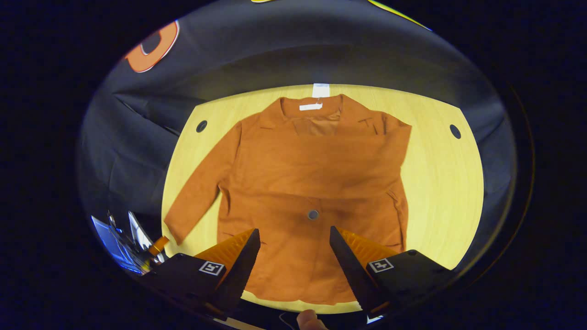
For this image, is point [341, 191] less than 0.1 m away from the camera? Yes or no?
No
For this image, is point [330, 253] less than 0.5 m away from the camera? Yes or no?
Yes
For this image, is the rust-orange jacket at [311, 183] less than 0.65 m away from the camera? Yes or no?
Yes
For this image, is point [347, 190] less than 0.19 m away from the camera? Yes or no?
No
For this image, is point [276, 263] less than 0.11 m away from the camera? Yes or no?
No
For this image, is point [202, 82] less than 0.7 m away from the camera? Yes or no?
Yes
